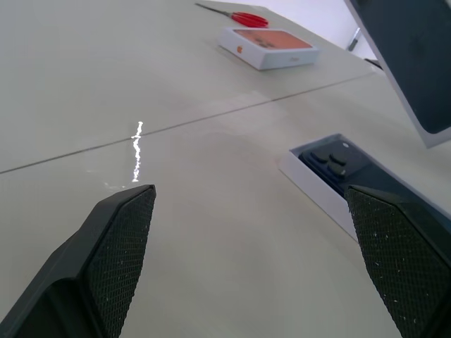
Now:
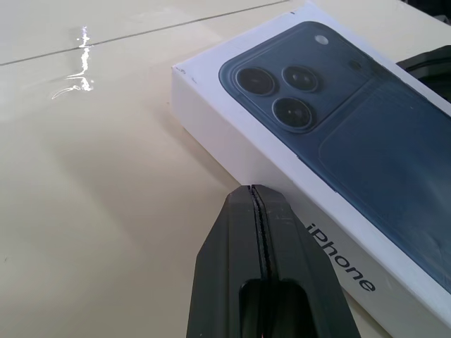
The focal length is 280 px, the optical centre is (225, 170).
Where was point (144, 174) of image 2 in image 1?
[264, 189]
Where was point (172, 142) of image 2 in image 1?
[274, 174]
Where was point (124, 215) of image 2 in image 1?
[259, 209]
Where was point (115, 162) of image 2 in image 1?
[248, 182]
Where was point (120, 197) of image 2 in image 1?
[255, 200]
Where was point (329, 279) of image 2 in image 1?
on the gripper
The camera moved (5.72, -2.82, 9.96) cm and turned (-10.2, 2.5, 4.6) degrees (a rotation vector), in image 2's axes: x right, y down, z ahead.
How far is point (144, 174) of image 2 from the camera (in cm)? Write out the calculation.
In image 1: (264, 189)
Lens distortion: small
Corrected for the turn = (264, 189) rotated by (10.2, -2.5, -4.6) degrees = (251, 136)
Parallax in x = 251 − 144 = 107 px
Pixels from centre = 251 − 225 = 26 px
Depth = (focal length × move right − pixels from centre × move ahead) / parallax = (280 × 5.72 − 26 × 9.96) / 107 = (1601.6 − 258.96) / 107 = 1342.64 / 107 = 12.5 cm
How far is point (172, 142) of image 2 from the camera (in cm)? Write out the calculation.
In image 1: (274, 174)
Lens distortion: small
Corrected for the turn = (274, 174) rotated by (10.2, -2.5, -4.6) degrees = (260, 120)
Parallax in x = 260 − 172 = 88 px
Pixels from centre = 260 − 225 = 35 px
Depth = (focal length × move right − pixels from centre × move ahead) / parallax = (280 × 5.72 − 35 × 9.96) / 88 = (1601.6 − 348.6) / 88 = 1253 / 88 = 14.2 cm
